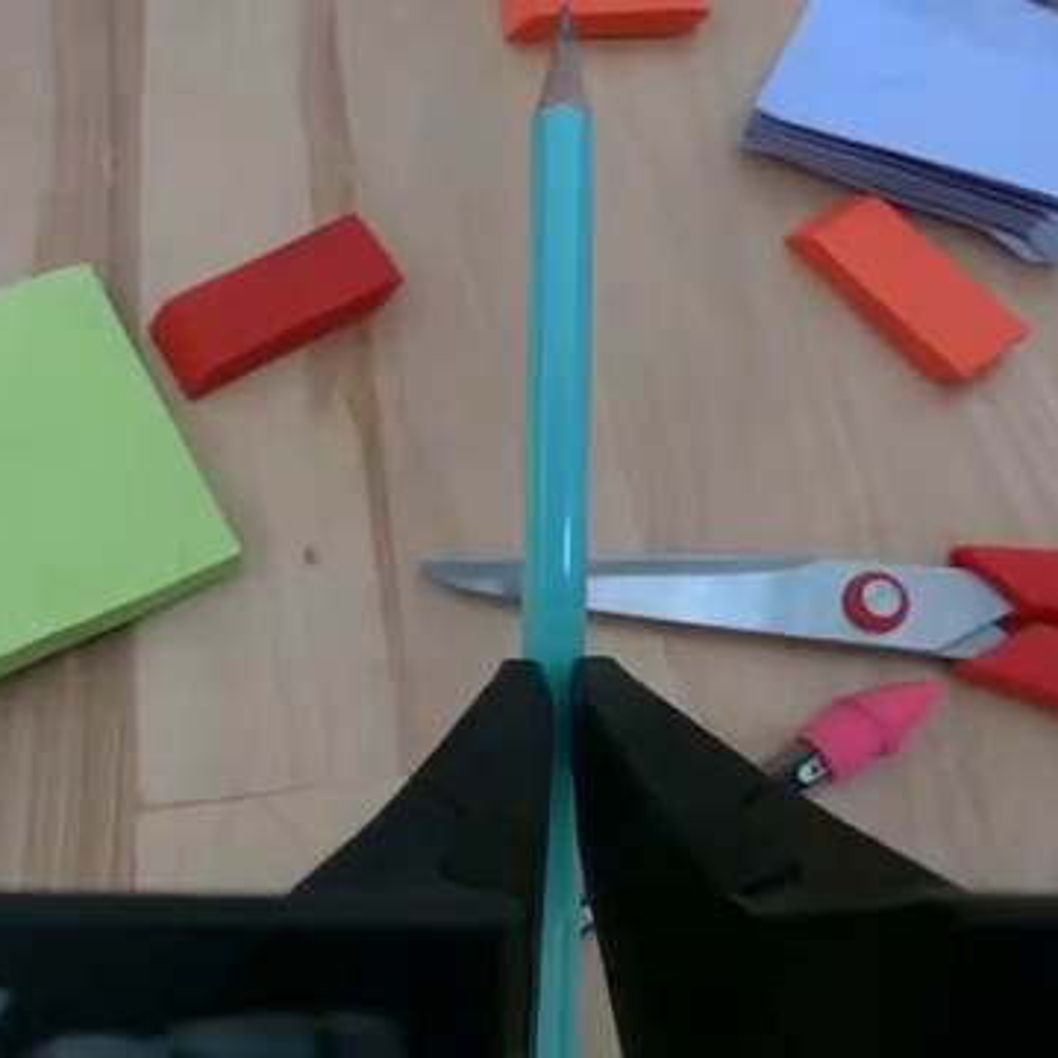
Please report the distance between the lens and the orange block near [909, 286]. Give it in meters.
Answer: Close to 0.197 m.
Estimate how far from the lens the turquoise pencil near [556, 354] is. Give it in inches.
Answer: 4.2 in from the camera.
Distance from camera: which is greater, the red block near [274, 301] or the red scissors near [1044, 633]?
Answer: The red block is farther.
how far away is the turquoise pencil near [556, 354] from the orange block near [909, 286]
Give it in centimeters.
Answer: About 12.5 cm apart.
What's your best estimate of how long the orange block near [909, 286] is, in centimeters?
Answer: around 4.8 cm
